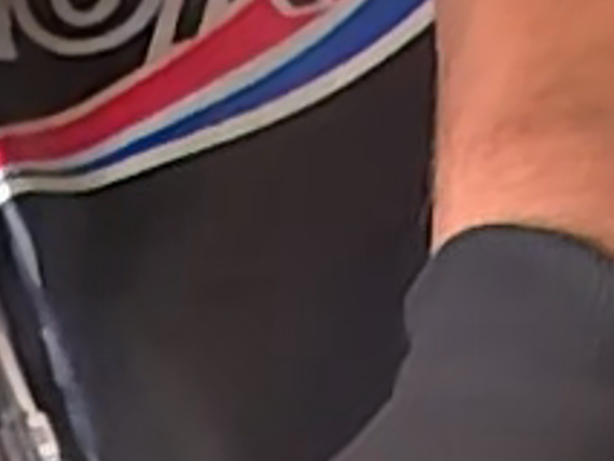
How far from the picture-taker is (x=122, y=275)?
0.368 meters

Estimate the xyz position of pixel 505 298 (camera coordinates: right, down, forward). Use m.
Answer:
(0.038, 0.013, 0.320)

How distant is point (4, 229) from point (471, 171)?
107 mm

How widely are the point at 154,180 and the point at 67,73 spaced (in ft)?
0.124

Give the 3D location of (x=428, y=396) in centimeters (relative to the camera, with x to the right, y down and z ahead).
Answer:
(2.3, 3.2, 31.8)

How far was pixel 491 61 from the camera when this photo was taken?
0.351m

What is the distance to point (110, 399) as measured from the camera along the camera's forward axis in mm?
350

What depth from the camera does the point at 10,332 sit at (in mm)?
355

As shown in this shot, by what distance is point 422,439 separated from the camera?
0.309 metres

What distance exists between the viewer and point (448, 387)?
31.6 centimetres

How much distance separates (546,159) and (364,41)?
94 millimetres

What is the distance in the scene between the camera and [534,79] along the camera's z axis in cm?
34.1

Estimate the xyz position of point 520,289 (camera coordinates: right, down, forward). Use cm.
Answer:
(4.1, 1.1, 32.0)

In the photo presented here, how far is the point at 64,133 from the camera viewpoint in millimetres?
383

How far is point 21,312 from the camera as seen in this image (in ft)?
1.175
